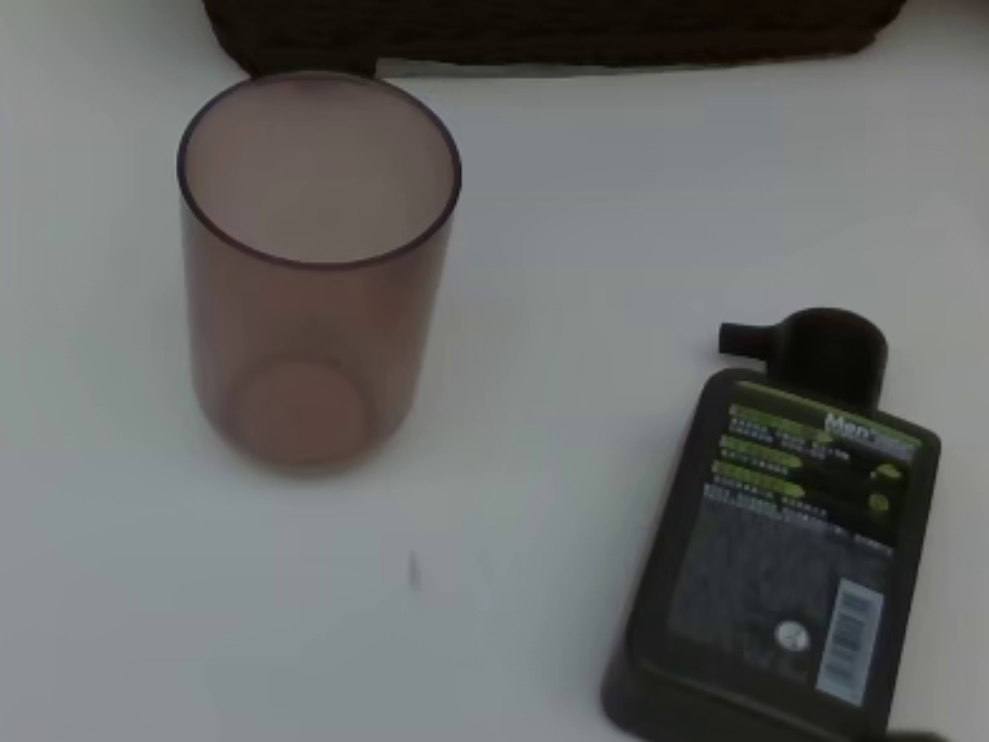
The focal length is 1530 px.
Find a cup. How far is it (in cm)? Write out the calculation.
Location: (319, 180)
Edges: (320, 74), (320, 468)
Span in the image = 468 - 74 = 394 px
True span ≈ 10.8 cm
Depth = focal length * true span / span in the image = 1530 * 10.8 / 394 = 41.9 cm
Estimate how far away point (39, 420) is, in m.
0.44
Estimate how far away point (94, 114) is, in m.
0.52
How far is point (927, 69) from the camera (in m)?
0.55
